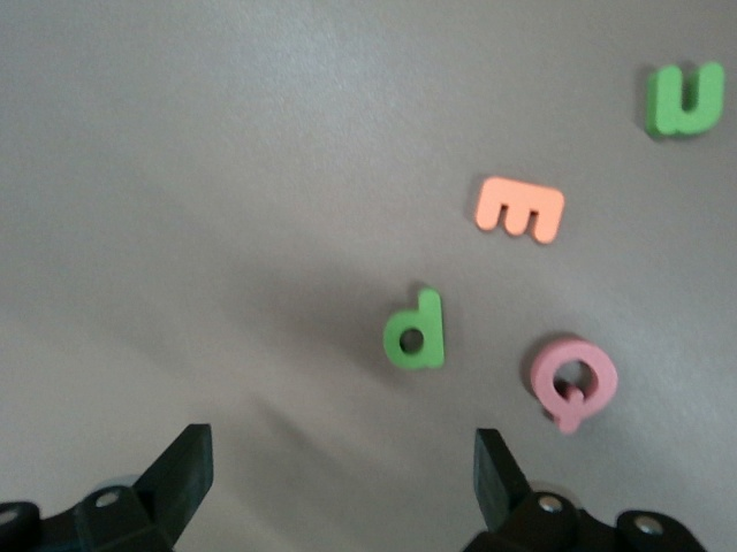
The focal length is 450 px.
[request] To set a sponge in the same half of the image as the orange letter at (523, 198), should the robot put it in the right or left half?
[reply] right
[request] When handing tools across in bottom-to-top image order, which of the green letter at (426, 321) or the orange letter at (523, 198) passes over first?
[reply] the green letter
